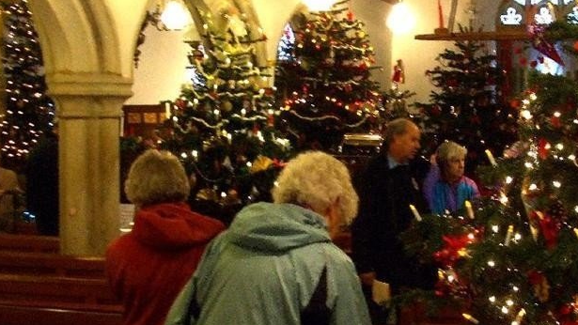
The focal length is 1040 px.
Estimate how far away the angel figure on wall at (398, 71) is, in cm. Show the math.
Opposite edges: (398, 58), (398, 87)
Actual size ≈ 35.1 cm
Size in the image = 87 - 58 = 29 px
Depth = focal length * actual size / size in the image = 1040 * 35.1 / 29 = 1258.8 cm
